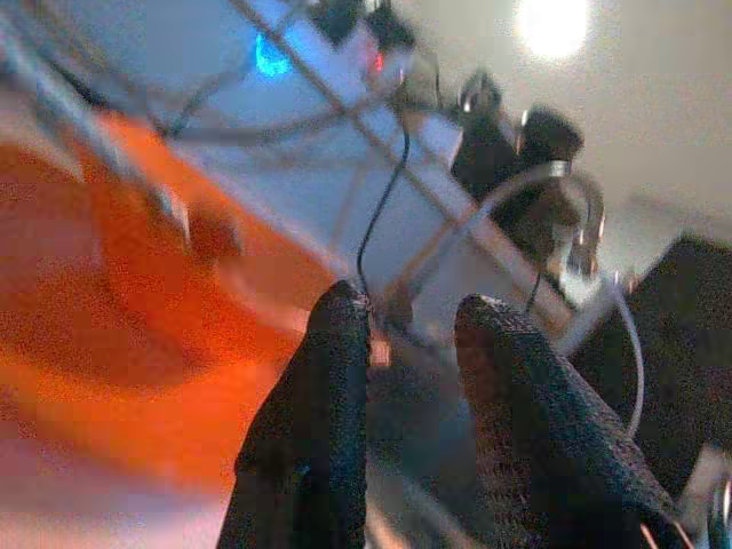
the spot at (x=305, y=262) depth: 34 cm.
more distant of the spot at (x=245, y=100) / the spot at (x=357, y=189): The spot at (x=357, y=189).
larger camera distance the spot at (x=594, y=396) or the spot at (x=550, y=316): The spot at (x=550, y=316).
